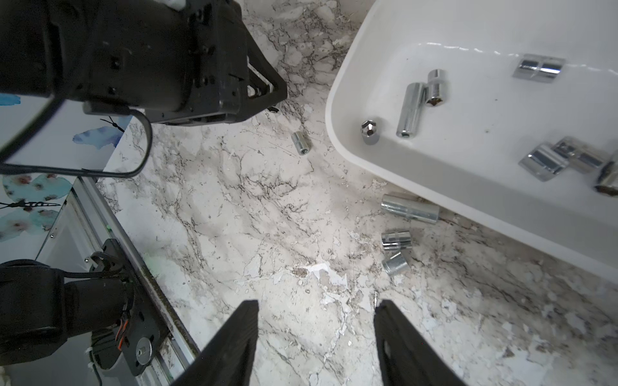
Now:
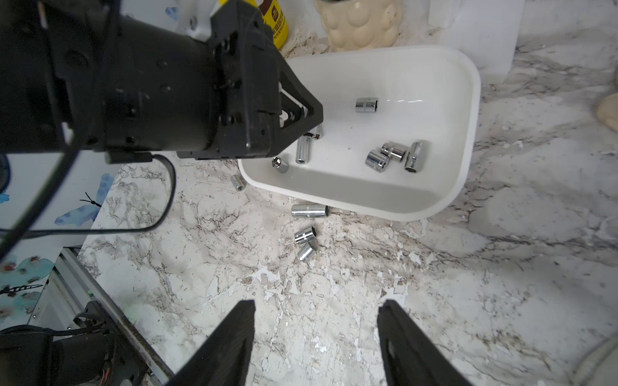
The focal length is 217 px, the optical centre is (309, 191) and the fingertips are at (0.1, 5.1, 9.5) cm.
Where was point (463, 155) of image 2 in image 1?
out of view
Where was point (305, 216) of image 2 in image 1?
[401, 214]
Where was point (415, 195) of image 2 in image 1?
[601, 231]
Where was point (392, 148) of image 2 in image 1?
[581, 150]
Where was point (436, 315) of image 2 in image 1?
out of view
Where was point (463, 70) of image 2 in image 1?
out of view
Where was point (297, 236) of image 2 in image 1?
[387, 240]
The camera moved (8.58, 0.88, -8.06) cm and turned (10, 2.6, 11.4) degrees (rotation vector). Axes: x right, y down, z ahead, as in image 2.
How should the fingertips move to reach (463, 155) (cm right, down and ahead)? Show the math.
Match in image 1: out of view, so can't triangulate
Depth by eye ≈ 17.4 cm
Right of the camera ≈ 12.4 cm
Down from the camera ≈ -2.7 cm
From the fingertips = (right, down, depth) - fingertips = (12.4, -2.7, 17.4) - (0.1, 5.1, 9.5) = (12.3, -7.8, 7.9) cm
Between the fingers? no
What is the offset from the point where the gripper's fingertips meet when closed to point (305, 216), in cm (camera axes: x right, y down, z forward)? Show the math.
Match in image 1: (401, 214)
Lens distortion: small
With the camera's turn undone = (401, 214) rotated by (-10, -2.6, -11.4) degrees = (398, 234)
Parallax in x = 398 - 305 = 93 px
Pixels from centre = 398 - 309 = 89 px
Depth = (focal length · move right - pixels from centre · move ahead) / parallax = (217 · 8.58 - 89 · (-8.06)) / 93 = (1861.86 - (-717.34)) / 93 = 2579.2 / 93 = 27.7 cm
Right of the camera ≈ -0.5 cm
Down from the camera ≈ 2.9 cm
From the fingertips = (right, down, depth) - fingertips = (-0.5, 2.9, 27.7) - (0.1, 5.1, 9.5) = (-0.6, -2.2, 18.2) cm
Between the fingers? no
